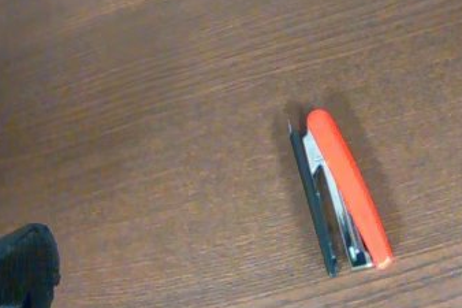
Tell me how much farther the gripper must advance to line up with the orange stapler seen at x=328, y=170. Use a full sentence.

Along the tool axis, the orange stapler seen at x=328, y=170 sits beyond the tool tip by 15.9 centimeters.

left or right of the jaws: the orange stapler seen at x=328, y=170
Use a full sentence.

To grasp the orange stapler seen at x=328, y=170, the jaws have to slide right.

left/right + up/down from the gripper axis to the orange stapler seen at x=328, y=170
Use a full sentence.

The in-plane displacement from the gripper axis to the orange stapler seen at x=328, y=170 amounts to 3.3 centimeters to the right and 9.8 centimeters down.

